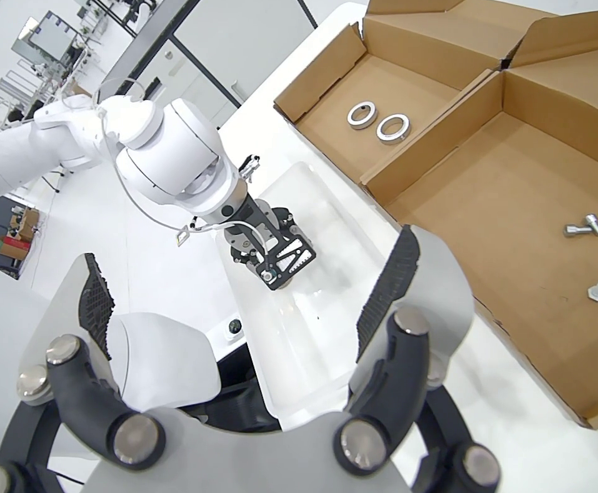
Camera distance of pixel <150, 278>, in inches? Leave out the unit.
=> 89.3
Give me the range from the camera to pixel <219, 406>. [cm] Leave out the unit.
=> 53.6
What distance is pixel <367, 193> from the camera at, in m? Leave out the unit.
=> 0.436
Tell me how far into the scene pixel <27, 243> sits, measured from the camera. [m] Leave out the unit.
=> 4.599
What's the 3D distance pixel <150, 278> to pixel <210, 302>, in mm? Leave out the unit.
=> 836
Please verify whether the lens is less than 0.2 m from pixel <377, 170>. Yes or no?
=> no
